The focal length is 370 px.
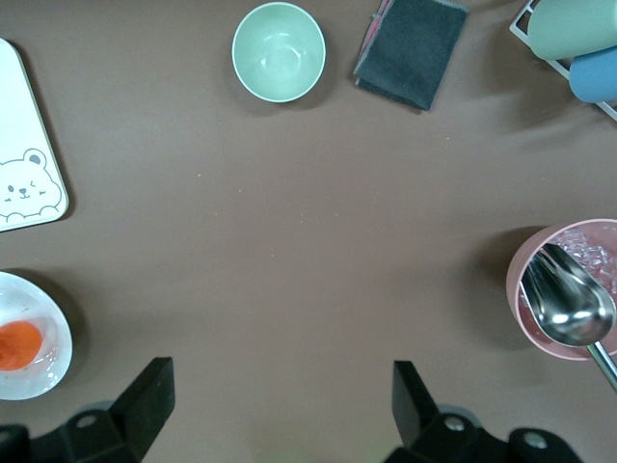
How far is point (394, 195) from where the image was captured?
563mm

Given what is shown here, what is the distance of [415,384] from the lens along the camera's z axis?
127 millimetres

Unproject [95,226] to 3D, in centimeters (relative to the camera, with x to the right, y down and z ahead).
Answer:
(-34.0, -1.1, 58.6)

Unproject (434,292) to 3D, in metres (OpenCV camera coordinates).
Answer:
(0.196, 0.095, 0.594)

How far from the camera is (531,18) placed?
1.483 feet

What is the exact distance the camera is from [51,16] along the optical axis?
1.717 ft

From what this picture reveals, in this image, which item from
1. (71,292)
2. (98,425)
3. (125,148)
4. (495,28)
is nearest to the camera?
(98,425)

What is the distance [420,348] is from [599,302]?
0.843 ft

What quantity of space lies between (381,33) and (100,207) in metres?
0.488

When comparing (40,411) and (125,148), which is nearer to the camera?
(125,148)

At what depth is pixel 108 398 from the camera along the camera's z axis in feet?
2.132

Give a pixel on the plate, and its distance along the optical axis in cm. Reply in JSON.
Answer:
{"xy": [54, 372], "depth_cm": 61.0}

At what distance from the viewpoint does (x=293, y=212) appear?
1.880 ft

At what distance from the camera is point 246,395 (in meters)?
0.640

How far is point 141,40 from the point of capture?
0.527 metres

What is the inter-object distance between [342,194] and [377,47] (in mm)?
207

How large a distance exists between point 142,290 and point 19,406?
0.328 metres

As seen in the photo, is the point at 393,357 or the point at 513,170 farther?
the point at 393,357
